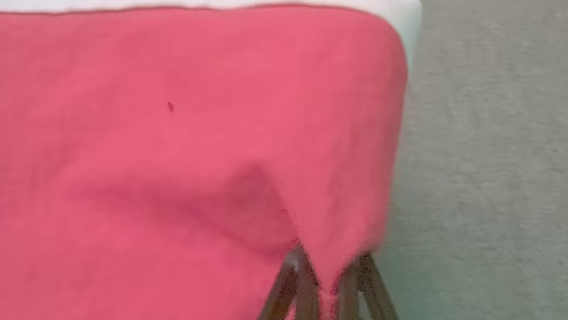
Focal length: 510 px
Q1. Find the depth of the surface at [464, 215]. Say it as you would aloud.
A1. one hundred ninety-five millimetres

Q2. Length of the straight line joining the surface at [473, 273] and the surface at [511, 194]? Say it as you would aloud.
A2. forty millimetres

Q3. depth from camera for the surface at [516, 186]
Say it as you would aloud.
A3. two hundred one millimetres

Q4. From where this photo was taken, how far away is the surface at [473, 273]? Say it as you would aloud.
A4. one hundred eighty-one millimetres

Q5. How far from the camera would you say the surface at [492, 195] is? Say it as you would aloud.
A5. one hundred ninety-nine millimetres

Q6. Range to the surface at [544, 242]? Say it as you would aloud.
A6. one hundred eighty-seven millimetres

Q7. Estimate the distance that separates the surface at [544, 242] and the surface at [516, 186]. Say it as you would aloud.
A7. twenty-six millimetres

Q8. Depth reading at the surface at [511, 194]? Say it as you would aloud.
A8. one hundred ninety-nine millimetres

